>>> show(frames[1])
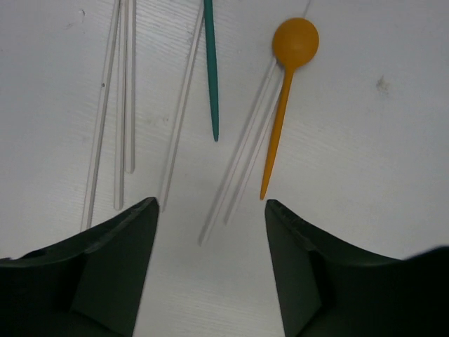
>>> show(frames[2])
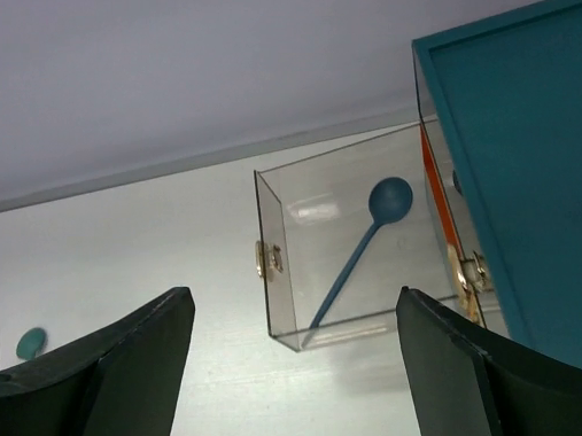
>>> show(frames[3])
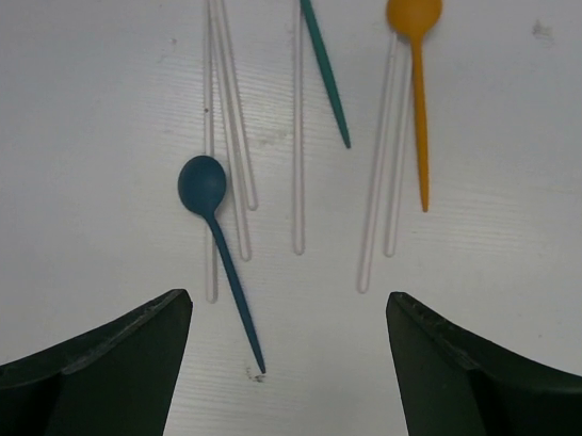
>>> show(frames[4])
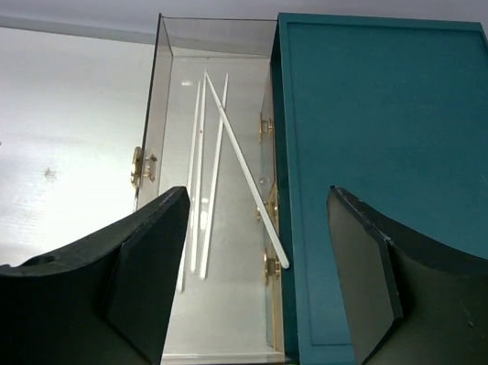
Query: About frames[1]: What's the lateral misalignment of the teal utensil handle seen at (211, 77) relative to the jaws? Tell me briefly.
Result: Around 0.2 inches left.
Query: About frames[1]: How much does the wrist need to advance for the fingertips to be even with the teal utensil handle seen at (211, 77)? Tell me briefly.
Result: Roughly 5.6 inches.
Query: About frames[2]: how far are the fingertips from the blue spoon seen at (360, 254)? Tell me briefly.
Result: About 14.3 inches from the blue spoon seen at (360, 254).
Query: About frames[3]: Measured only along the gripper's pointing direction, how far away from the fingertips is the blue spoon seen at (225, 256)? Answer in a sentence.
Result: The blue spoon seen at (225, 256) is 4.6 inches ahead.
